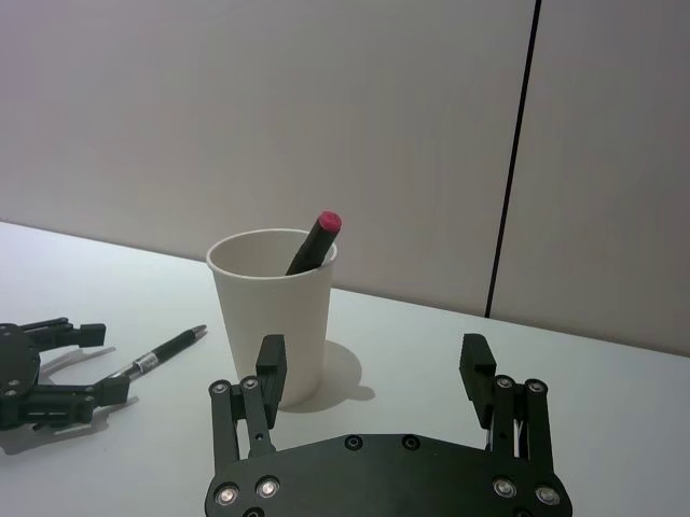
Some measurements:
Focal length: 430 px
camera-to-spot at column 22, row 318 distance: 42 centimetres
the spot at column 454, row 385 distance from viewpoint: 34 centimetres
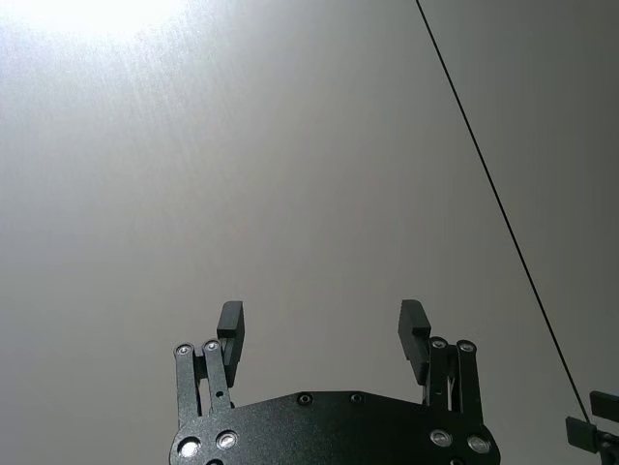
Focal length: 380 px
camera-to-spot at column 380, row 46 distance: 51 centimetres
the spot at column 26, row 322 distance from viewpoint: 36 centimetres
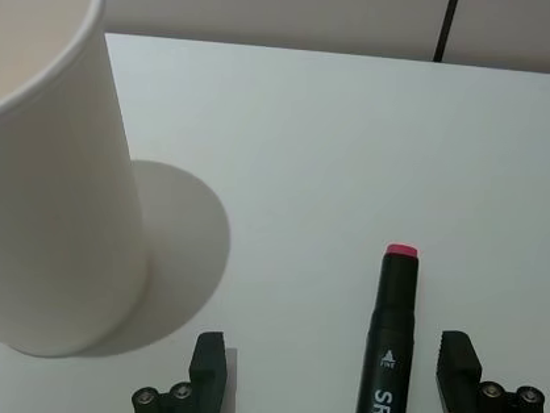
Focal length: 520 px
camera-to-spot at column 546, row 332 distance: 19 centimetres
the spot at column 330, row 84 distance from viewpoint: 28 centimetres
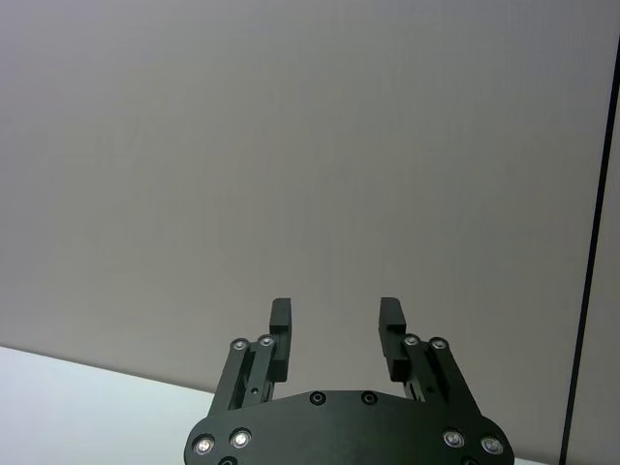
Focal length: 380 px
camera-to-spot at column 349, row 248 distance: 33 centimetres
the spot at column 58, row 394 distance from viewpoint: 44 centimetres
